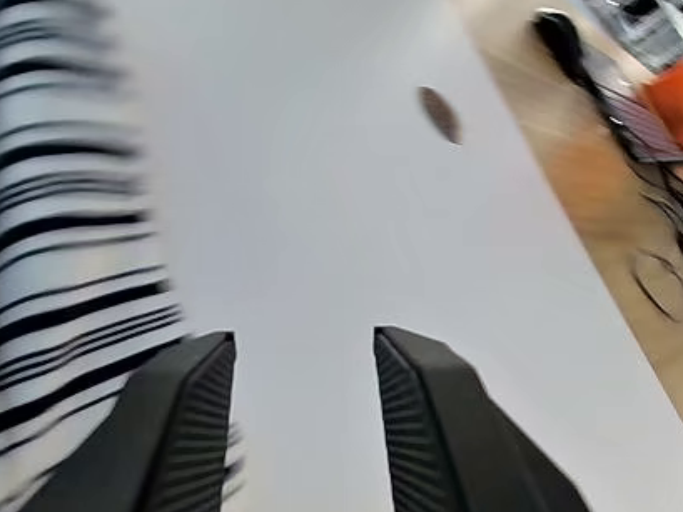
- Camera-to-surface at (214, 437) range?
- The camera depth at the surface at (214, 437) is 0.081 meters.
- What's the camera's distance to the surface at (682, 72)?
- Measured from the camera, the surface at (682, 72) is 0.833 meters away.
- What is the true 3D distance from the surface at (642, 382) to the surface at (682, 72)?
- The distance of the surface at (642, 382) from the surface at (682, 72) is about 0.712 meters.
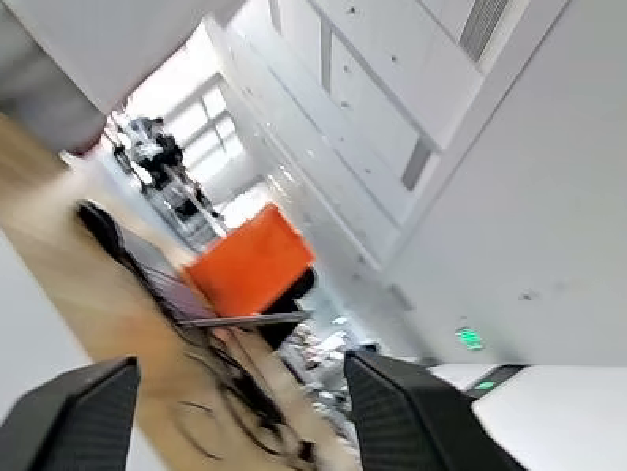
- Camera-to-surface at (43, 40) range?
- The camera depth at the surface at (43, 40) is 0.706 meters.
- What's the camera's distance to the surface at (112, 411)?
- Measured from the camera, the surface at (112, 411) is 0.083 meters away.
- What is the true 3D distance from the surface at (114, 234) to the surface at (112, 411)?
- The distance of the surface at (114, 234) from the surface at (112, 411) is about 0.654 meters.
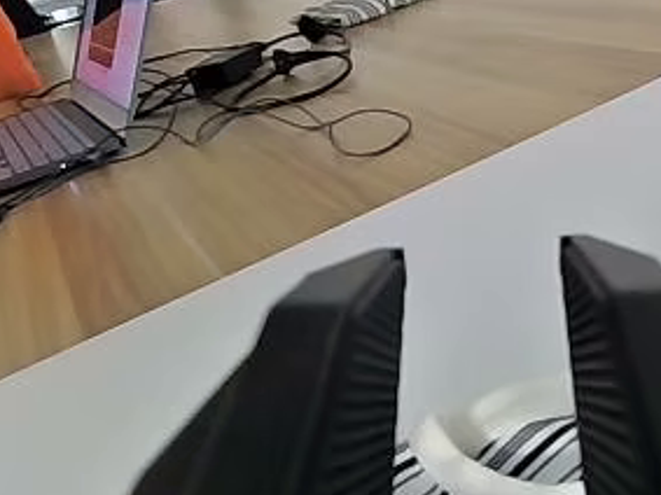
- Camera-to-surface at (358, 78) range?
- The camera depth at the surface at (358, 78) is 0.893 meters.
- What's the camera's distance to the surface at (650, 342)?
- Measured from the camera, the surface at (650, 342) is 0.065 meters away.
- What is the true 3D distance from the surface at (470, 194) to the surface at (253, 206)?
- The distance of the surface at (470, 194) from the surface at (253, 206) is about 0.194 meters.
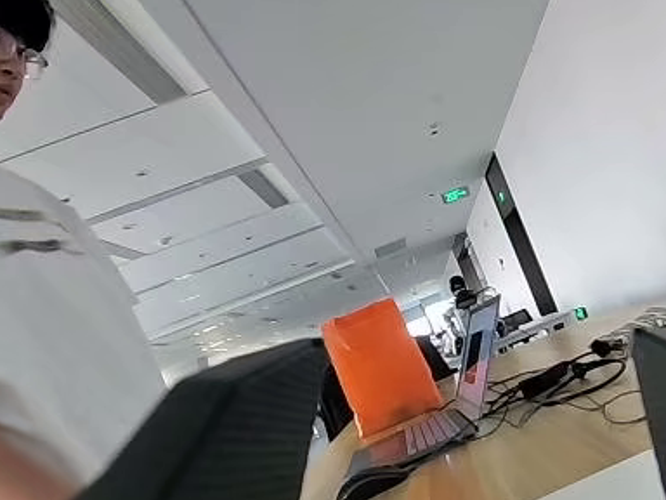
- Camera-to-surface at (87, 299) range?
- The camera depth at the surface at (87, 299) is 0.915 meters.
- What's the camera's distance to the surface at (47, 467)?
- Measured from the camera, the surface at (47, 467) is 0.709 meters away.
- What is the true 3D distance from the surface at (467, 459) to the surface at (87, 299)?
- The distance of the surface at (467, 459) from the surface at (87, 299) is about 0.644 meters.
